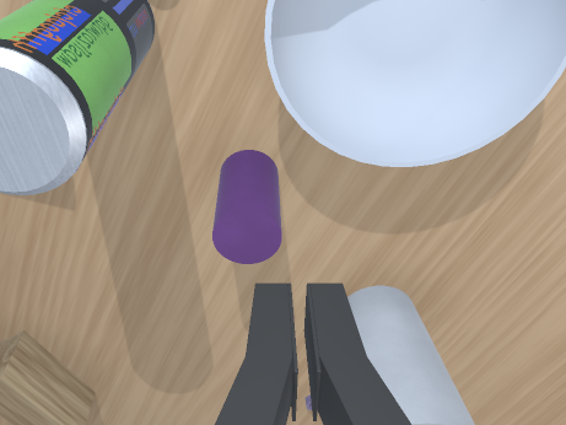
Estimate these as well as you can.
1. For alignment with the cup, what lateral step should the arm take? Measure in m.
right 0.082
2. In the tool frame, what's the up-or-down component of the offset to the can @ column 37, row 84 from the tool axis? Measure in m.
up 0.045
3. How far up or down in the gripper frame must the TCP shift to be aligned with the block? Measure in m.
down 0.236
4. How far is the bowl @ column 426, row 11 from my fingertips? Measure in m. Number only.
0.194
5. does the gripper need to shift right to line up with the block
No.
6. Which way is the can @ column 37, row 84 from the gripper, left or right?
left
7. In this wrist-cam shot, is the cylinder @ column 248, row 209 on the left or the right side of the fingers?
left
